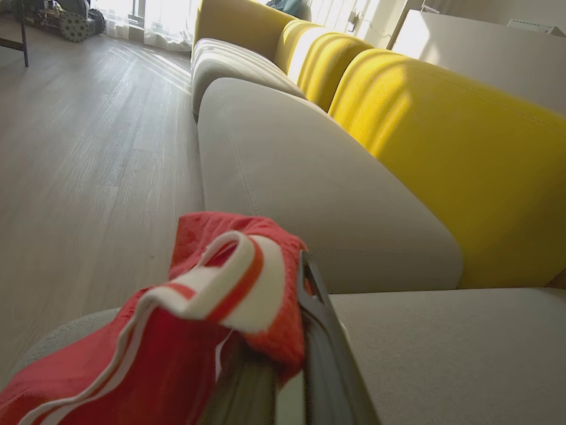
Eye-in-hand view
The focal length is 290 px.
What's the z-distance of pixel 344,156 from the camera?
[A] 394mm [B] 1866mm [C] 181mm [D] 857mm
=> D
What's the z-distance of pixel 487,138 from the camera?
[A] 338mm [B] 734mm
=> B
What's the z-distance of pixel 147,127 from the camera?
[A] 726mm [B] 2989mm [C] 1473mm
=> C
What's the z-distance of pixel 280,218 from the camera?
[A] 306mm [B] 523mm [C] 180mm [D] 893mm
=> B
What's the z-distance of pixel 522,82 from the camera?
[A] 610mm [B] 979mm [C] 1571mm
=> B
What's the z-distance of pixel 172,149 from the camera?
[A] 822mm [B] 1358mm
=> B
